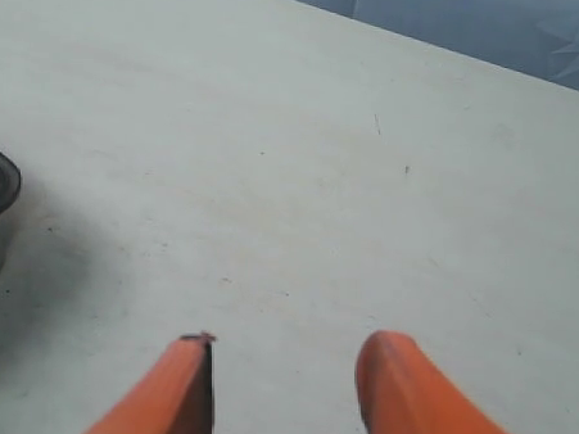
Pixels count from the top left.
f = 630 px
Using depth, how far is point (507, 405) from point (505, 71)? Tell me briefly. The 3D distance between point (507, 405) and point (505, 71) comes to 36.4 cm.
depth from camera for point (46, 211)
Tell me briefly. The camera is separated from point (46, 211) by 51.3 cm.
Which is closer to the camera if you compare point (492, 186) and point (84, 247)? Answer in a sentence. Weighing point (492, 186) against point (84, 247) for camera distance, the nearer is point (84, 247).
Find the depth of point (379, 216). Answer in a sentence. In this image, the depth of point (379, 216) is roughly 54.7 cm.
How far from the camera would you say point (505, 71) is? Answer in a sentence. From the look of it, point (505, 71) is 67.0 cm from the camera.
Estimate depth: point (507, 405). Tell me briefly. In camera coordinates, point (507, 405) has a depth of 46.5 cm.
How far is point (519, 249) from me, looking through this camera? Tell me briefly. The camera's distance to point (519, 249) comes out to 54.3 cm.
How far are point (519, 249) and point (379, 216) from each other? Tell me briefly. The Euclidean distance from point (519, 249) to point (379, 216) measures 12.3 cm.
